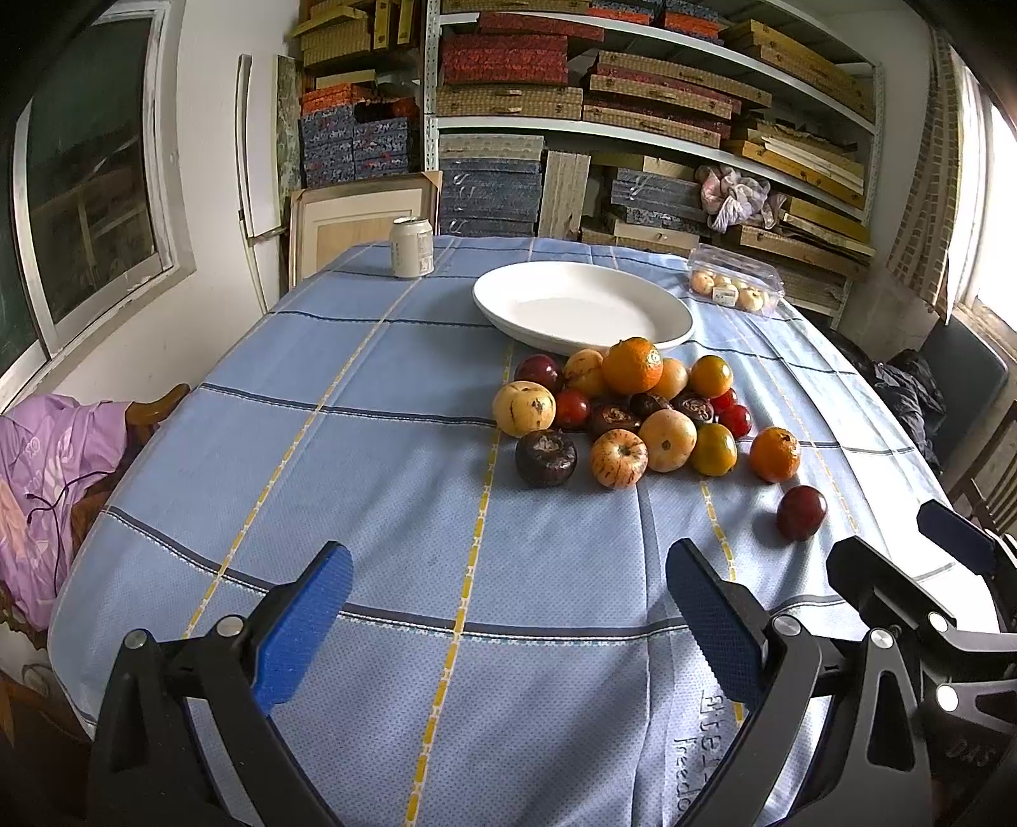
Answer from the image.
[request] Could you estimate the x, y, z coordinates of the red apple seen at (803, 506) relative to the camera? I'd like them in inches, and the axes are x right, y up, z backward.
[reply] [7.9, -2.0, -8.3]
